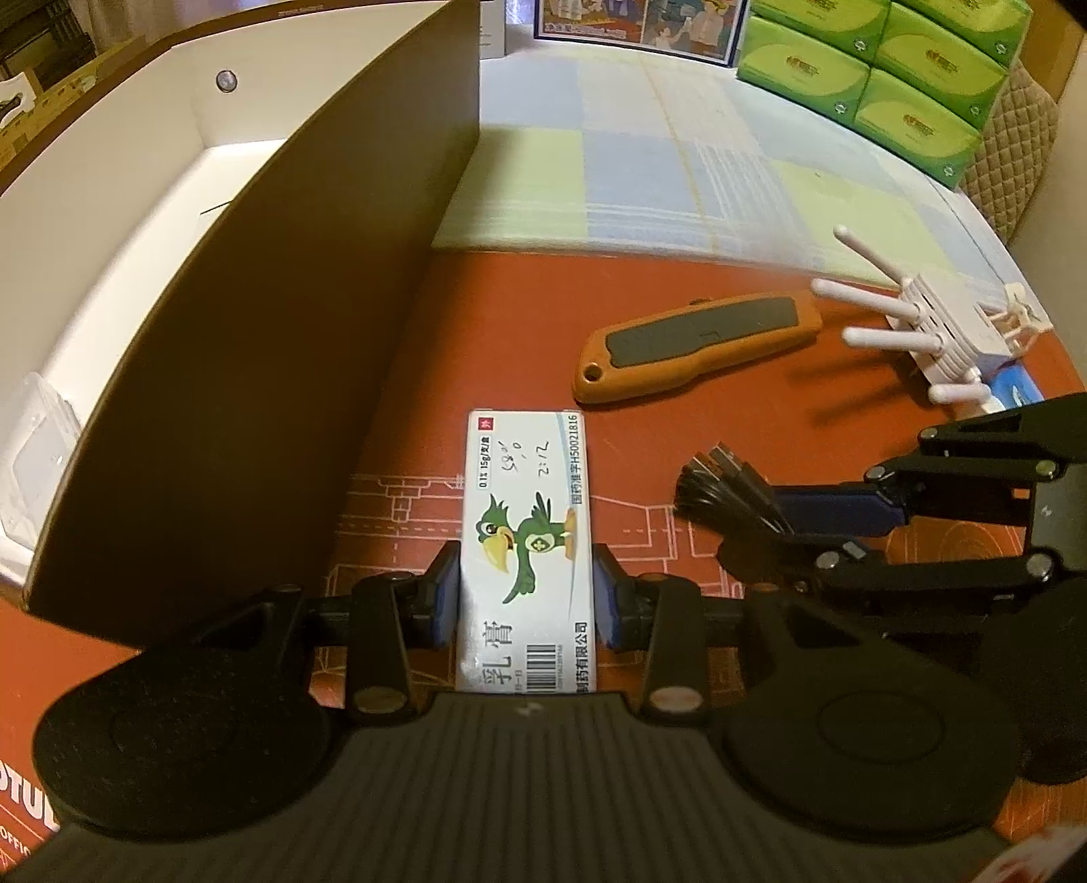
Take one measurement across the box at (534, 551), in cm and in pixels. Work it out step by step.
Physical span ≈ 3.5 cm
Endpoints: (461, 551), (591, 552)
Span in pixels = √((591 − 461)² + (552 − 551)²) = 130 px
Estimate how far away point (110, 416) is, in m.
0.061
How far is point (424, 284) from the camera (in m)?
0.241
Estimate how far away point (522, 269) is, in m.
0.246
